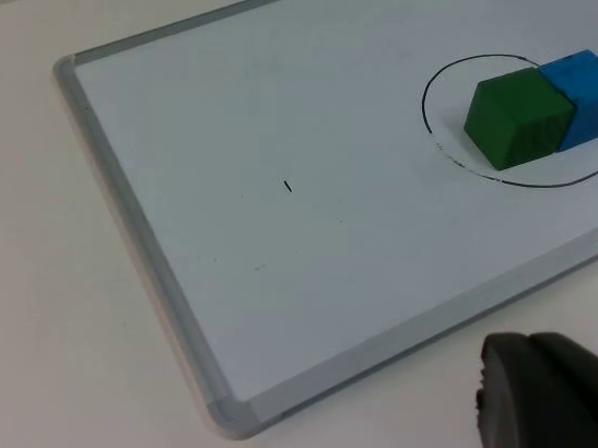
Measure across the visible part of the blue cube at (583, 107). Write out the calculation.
True size ≈ 6.7 cm
Edges: (571, 54), (591, 139)
Size in the image = √((591 - 571)² + (139 - 54)²) = 87 px
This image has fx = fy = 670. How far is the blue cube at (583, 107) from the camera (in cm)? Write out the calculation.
Distance from the camera = focal length × true size / size in the image = 670 × 6.7 / 87 = 51.6 cm
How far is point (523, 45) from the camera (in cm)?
60.8
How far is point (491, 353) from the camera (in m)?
0.114
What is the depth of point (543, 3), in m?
0.647
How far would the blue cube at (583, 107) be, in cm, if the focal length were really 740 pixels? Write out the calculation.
Distance from the camera = focal length × true size / size in the image = 740 × 6.7 / 87 = 57.0 cm
